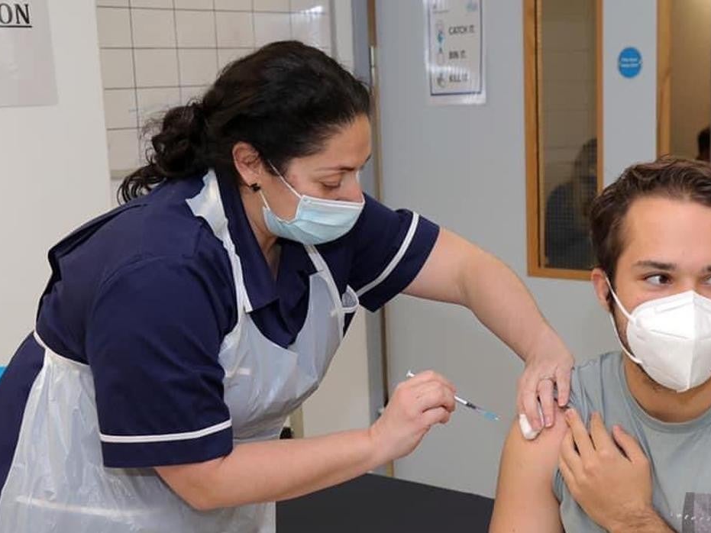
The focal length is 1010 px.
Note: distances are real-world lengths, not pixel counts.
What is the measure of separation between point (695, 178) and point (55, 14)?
1827 millimetres

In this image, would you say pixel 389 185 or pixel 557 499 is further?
pixel 389 185

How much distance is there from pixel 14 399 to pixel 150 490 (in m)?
0.25

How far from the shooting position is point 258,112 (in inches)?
57.6

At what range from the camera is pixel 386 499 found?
8.26 ft

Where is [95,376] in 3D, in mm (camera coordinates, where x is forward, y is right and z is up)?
(1374, -348, -148)

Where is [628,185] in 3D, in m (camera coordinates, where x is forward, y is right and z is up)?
(1.47, 0.40, 0.12)

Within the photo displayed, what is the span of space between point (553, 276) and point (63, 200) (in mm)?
1360

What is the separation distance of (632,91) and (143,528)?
1.68 metres

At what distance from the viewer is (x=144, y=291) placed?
4.35ft

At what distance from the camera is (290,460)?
1.39 meters

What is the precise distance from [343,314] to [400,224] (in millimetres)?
218

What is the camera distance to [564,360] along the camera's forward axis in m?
1.66

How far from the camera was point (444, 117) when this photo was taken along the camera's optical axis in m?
3.07

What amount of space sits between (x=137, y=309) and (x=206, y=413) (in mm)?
169

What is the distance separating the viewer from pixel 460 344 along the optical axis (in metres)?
3.16

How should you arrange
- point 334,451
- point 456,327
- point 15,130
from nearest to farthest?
point 334,451 < point 15,130 < point 456,327

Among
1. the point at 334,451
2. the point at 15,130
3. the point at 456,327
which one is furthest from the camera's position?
the point at 456,327

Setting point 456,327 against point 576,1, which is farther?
point 456,327

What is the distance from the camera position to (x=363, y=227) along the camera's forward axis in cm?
182

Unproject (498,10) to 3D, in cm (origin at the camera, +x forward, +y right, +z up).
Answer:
(287, 41, 73)

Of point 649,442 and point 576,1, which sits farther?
point 576,1

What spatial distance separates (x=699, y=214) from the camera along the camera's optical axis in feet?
4.54
